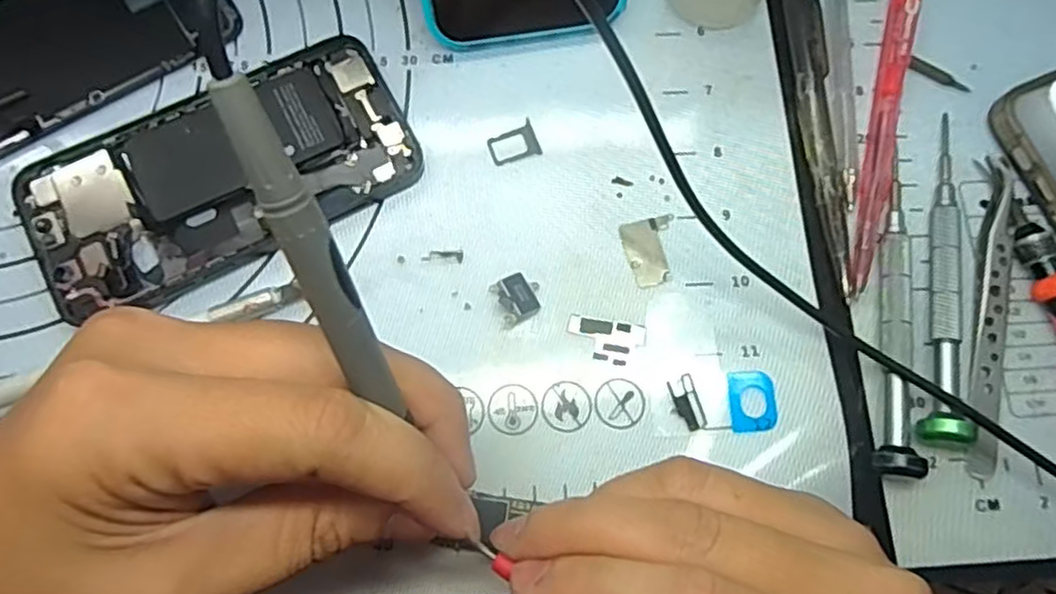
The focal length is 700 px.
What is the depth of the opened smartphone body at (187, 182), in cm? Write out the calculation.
Opposite edges: (36, 260), (400, 106)
True size ≈ 13.9 cm
Size in pixels = √((400 − 36)² + (260 − 106)²) = 395 px
Depth = focal length × true size ÷ size in pixels = 700 × 13.9 ÷ 395 = 24.6 cm
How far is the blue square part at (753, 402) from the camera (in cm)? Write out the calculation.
Opposite edges: (752, 370), (752, 432)
True size ≈ 2.1 cm
Size in pixels = 432 − 370 = 62 px
Depth = focal length × true size ÷ size in pixels = 700 × 2.1 ÷ 62 = 23.7 cm
